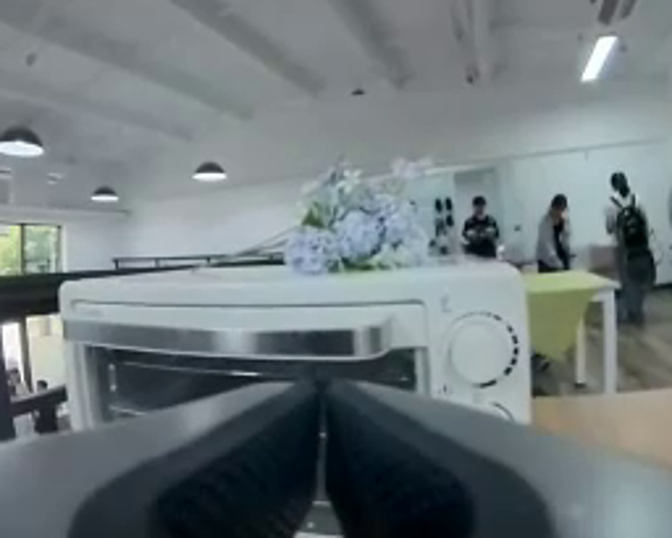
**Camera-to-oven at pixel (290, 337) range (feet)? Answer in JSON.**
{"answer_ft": 0.9}

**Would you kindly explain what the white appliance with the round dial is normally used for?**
It is normally used for baking, toasting or heating food.

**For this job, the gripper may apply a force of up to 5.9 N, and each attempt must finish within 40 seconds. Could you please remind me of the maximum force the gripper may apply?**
The gripper may apply a force of up to 5.9 N.

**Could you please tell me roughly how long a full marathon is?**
A full marathon is about 42.2 kilometres long.

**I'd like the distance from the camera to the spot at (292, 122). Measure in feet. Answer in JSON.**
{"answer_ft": 18.9}

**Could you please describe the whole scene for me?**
A white countertop oven with a metallic handle and a round dial is close to the camera, with pale blue flowers at the top and the dark jaws of a gripper in front. Behind it is a large white room with hanging lamps, a table with a yellow-green cloth, and a few people standing on the right.

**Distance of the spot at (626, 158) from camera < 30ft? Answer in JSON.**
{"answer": true}

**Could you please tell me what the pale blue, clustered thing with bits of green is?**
It is a bunch of pale blue flowers with some green leaves.

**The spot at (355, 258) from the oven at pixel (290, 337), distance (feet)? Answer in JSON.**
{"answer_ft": 0.3}

